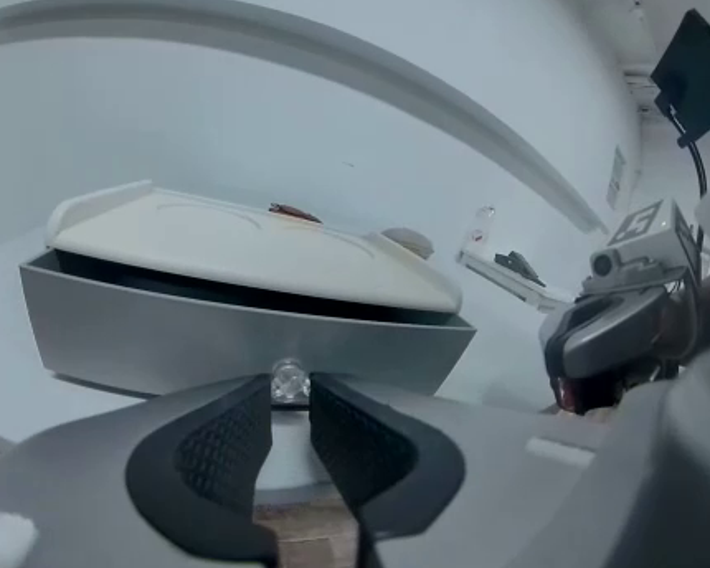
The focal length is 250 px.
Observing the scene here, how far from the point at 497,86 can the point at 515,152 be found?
0.442 m

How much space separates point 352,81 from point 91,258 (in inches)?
45.11

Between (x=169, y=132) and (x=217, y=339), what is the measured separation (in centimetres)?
106.4

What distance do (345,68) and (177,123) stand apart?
72.9cm

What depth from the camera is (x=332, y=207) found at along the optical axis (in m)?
1.073

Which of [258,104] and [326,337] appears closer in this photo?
[326,337]

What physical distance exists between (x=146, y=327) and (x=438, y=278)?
175 mm

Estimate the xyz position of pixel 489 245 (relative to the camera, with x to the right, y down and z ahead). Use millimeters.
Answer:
(808, -216, 1452)

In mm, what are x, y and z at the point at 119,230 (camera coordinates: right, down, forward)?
(-122, -26, 92)

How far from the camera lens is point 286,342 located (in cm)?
11.2

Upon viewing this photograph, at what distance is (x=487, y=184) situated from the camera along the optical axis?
4.270 ft

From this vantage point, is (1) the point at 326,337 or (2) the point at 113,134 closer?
(1) the point at 326,337

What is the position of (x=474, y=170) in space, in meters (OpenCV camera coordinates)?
(0.657, -0.578, 1.236)

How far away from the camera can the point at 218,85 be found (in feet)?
2.242

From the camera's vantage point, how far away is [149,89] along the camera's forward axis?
58.0cm

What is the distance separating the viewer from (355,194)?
1.082 m

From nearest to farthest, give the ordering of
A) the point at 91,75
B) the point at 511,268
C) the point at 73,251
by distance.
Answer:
the point at 73,251 < the point at 91,75 < the point at 511,268

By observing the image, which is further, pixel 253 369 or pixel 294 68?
pixel 294 68

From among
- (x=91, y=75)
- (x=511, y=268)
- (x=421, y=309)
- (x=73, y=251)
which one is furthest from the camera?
(x=511, y=268)

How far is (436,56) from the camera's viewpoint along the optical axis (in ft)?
2.636

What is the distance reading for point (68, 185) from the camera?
0.577 meters

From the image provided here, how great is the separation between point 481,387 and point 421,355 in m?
0.121

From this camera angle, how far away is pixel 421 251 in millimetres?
665
